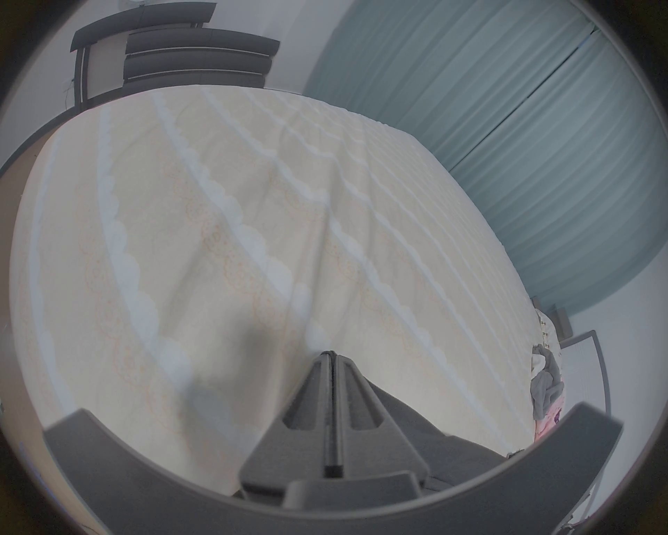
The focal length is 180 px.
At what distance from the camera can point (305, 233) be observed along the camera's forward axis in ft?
0.46

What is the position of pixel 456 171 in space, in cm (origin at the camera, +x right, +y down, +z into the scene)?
(90.8, -70.5, 108.0)

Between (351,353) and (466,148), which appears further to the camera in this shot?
(466,148)

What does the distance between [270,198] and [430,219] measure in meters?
0.28

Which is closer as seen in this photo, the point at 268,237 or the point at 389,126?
the point at 268,237

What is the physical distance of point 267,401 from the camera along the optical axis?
0.08 meters

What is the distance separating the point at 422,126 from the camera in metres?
1.08

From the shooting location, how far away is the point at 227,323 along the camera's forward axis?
0.284ft

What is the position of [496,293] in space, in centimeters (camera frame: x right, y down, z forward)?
(39.8, 6.6, 34.7)

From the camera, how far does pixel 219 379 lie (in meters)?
0.07

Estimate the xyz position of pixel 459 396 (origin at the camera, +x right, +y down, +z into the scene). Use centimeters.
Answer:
(13.6, 13.9, 14.4)

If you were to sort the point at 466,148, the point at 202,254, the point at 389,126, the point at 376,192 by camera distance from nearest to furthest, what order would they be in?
the point at 202,254 → the point at 376,192 → the point at 389,126 → the point at 466,148

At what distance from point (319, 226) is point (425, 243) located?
17.2 cm

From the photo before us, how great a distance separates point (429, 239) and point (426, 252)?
40mm

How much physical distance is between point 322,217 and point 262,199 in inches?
2.12

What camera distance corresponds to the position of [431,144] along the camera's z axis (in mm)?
1102

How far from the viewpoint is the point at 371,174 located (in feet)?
0.87

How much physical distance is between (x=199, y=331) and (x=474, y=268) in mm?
440

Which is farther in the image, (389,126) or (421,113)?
(421,113)

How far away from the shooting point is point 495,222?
1053 millimetres

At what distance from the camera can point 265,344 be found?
0.09 metres

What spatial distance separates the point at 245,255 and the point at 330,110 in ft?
1.59

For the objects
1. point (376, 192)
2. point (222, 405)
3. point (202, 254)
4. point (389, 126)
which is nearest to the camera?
point (222, 405)
